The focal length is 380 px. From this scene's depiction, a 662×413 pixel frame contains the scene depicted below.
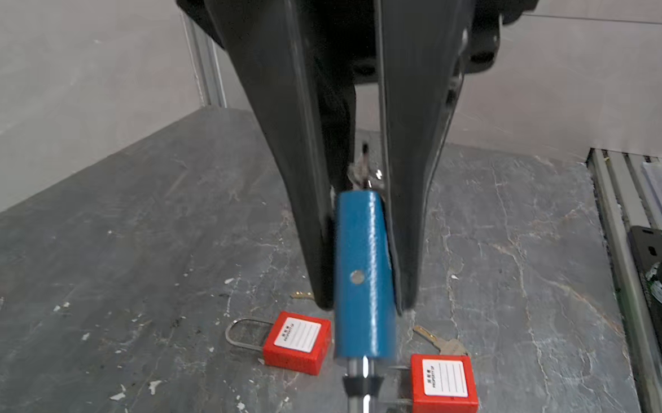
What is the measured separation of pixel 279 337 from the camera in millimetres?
304

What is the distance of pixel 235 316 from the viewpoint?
0.352m

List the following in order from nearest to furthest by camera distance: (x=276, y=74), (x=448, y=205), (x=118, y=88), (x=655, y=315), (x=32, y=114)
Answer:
(x=276, y=74) < (x=655, y=315) < (x=448, y=205) < (x=32, y=114) < (x=118, y=88)

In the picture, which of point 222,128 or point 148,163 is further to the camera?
point 222,128

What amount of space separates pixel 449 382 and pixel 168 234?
1.141ft

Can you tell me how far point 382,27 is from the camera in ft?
0.259

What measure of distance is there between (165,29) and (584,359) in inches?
30.62

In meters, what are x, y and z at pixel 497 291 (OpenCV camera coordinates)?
(0.164, 0.078, 0.353)

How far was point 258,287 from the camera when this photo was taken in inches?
14.96

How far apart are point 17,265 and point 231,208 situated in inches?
8.70

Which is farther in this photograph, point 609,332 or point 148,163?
point 148,163

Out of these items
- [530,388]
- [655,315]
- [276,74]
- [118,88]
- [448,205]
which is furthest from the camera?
[118,88]

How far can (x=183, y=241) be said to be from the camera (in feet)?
1.469

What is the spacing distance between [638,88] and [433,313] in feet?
1.560

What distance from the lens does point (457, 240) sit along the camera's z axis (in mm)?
420

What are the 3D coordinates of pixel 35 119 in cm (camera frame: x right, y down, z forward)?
(-39.4, -10.8, 55.9)

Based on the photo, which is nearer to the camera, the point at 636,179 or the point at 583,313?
the point at 583,313

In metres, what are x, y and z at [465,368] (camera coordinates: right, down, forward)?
(0.100, 0.113, 0.268)

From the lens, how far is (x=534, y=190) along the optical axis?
0.495 meters

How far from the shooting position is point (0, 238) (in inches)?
18.59

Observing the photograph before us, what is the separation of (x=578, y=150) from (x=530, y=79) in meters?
0.139

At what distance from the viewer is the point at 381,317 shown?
0.082 metres

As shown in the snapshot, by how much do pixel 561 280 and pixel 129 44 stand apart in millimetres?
710
